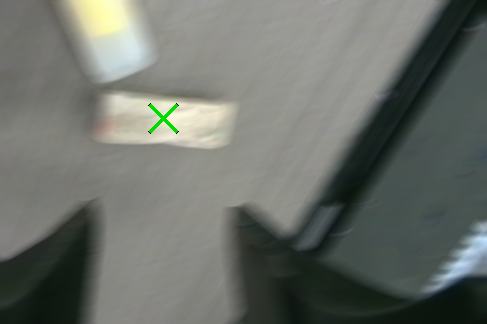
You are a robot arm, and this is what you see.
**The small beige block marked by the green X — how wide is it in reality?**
2.0cm

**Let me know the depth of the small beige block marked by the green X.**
19.1cm

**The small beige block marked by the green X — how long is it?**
5.5cm

